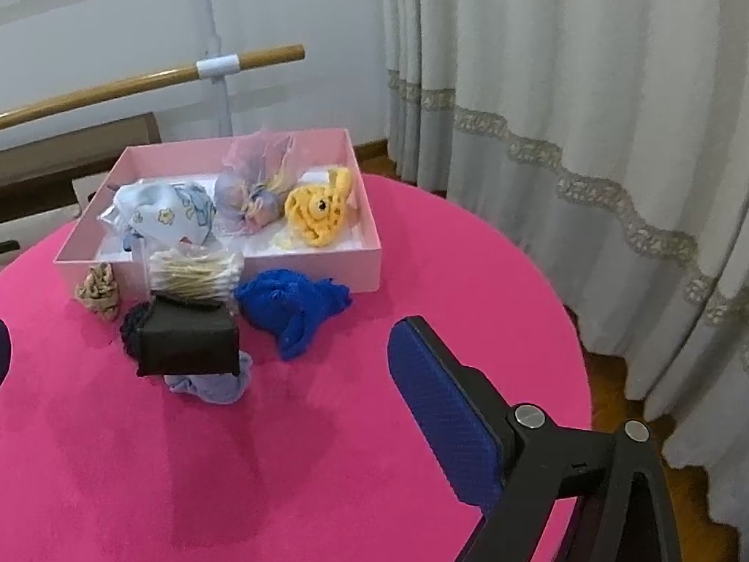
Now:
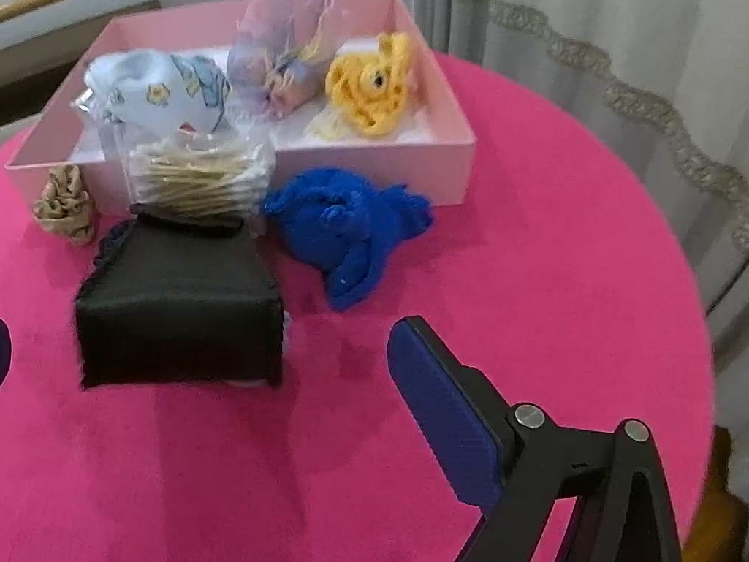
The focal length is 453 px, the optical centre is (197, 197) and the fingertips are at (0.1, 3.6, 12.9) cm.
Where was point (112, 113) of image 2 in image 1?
[133, 228]
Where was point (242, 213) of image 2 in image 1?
[222, 298]
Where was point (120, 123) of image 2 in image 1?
[140, 237]
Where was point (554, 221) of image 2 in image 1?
[451, 298]
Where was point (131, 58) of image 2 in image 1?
[147, 188]
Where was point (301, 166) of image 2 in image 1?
[261, 268]
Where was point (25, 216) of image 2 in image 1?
[67, 297]
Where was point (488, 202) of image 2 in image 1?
[401, 288]
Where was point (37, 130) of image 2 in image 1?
[74, 235]
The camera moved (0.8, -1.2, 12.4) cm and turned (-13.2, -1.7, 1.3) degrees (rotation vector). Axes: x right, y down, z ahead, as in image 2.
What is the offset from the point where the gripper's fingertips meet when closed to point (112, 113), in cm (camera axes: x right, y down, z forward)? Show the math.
In image 1: (133, 228)
Lens distortion: small
Corrected for the turn = (133, 228) rotated by (13.2, 1.7, -1.3) degrees = (146, 124)
Disparity in x = 146 - 112 = 34 px
Pixels from centre = 146 - 197 = -51 px
Depth = (focal length · move right - pixels from centre · move ahead) / disparity = (453 · 0.8 - (-51) · 12.4) / 34 = (362.4 - (-632.4)) / 34 = 994.8 / 34 = 29.3 cm
Right of the camera = (x - centre x) · depth / focal length = (112 - 197) · 29.3 / 453 = -5.5 cm
Down from the camera = (y - centre y) · depth / focal length = (113 - 197) · 29.3 / 453 = -5.4 cm
Offset = (right, down, depth) - fingertips = (-5.5, -5.4, 29.3) - (0.1, 3.6, 12.9) = (-5.6, -9.0, 16.4) cm
Between the fingers? no
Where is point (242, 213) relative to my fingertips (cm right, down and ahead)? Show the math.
In image 1: (222, 298)
Lens distortion: too large to triangulate
Depth ≈ 22.2 cm
Right of the camera = (x - centre x) · depth / focal length = (242 - 197) · 22.2 / 453 = 2.2 cm
Down from the camera = (y - centre y) · depth / focal length = (213 - 197) · 22.2 / 453 = 0.8 cm
Offset = (right, down, depth) - fingertips = (2.2, 0.8, 22.2) - (0.1, 3.6, 12.9) = (2.1, -2.8, 9.3) cm
Between the fingers? no
